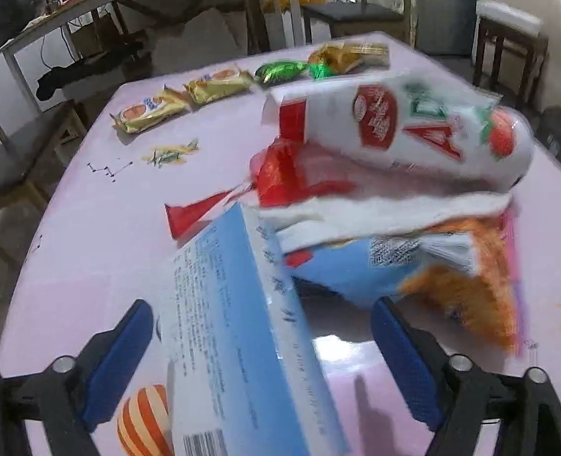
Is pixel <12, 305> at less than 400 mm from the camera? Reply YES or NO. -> YES
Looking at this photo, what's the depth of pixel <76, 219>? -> 265 mm
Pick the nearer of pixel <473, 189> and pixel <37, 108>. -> Pixel <473, 189>
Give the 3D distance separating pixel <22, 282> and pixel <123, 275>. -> 131 mm
